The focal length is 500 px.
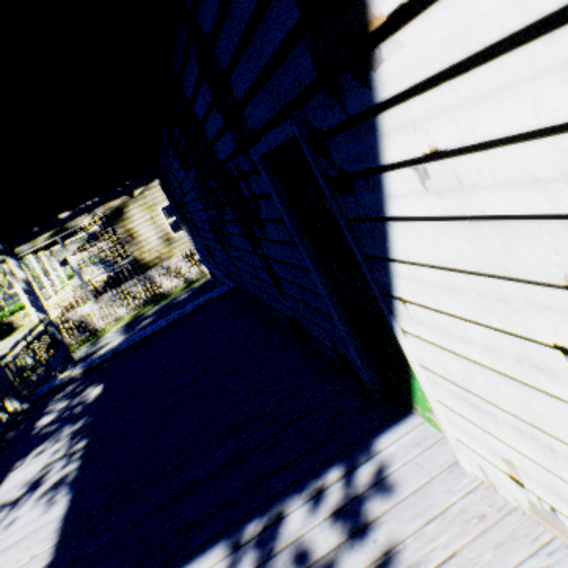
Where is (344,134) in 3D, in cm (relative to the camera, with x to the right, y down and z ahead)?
(27, -69, 220)

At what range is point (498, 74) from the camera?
123cm

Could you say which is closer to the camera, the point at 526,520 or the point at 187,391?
the point at 526,520

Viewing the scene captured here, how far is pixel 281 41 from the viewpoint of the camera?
2.25 m

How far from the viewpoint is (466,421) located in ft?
9.14

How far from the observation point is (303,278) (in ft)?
14.9

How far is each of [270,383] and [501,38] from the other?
4.76m

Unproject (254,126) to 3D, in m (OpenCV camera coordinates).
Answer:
(-0.21, -1.12, 3.39)

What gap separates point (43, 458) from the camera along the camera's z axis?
6879mm

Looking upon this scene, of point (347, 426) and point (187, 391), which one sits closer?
point (347, 426)

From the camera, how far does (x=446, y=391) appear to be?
2.82 m

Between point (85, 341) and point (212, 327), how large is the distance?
548 inches

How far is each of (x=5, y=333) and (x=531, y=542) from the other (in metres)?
48.8

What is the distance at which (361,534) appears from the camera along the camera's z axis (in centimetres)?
312

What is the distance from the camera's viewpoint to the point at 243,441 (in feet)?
15.5

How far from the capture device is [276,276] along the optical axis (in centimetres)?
574

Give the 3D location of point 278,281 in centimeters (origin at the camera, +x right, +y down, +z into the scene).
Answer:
(-8, -7, 581)

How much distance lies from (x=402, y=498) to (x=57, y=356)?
1263cm

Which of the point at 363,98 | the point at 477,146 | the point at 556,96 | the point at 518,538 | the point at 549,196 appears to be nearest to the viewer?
the point at 556,96

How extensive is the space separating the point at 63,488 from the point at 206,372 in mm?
2069

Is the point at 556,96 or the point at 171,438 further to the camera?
the point at 171,438

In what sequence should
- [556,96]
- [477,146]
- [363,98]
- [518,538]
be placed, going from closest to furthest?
[556,96] → [477,146] → [363,98] → [518,538]

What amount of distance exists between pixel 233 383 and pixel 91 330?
55.5 ft
